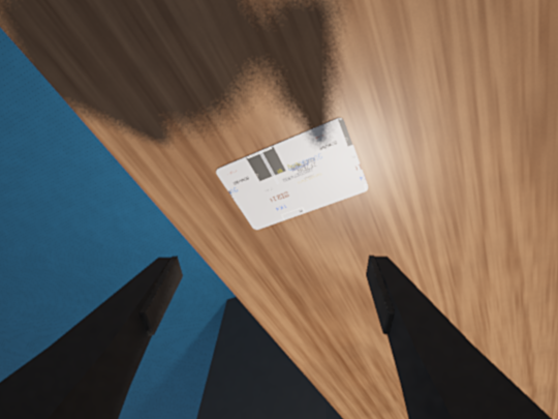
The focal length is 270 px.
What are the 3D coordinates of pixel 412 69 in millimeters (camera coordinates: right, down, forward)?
(71, -74, 128)

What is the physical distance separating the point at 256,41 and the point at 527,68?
0.142m

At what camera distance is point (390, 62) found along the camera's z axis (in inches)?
5.00

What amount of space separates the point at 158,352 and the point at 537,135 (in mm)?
2451

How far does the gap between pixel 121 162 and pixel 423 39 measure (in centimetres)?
18.6

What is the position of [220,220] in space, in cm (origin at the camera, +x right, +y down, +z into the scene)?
(-4.1, 0.7, 19.6)

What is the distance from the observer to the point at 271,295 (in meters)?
0.242

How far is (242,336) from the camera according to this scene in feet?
4.770

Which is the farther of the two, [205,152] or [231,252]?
[231,252]

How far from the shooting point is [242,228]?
0.652ft

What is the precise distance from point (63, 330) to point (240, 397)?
148.8 centimetres

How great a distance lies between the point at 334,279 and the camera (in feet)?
0.744

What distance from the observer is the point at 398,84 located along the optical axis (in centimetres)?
13.3

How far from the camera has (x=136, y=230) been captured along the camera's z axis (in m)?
1.424

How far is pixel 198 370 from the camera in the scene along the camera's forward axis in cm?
225.3

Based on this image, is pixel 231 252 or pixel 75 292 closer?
pixel 231 252

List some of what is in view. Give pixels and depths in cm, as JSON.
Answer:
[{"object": "card", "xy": [296, 175], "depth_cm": 16.9}]
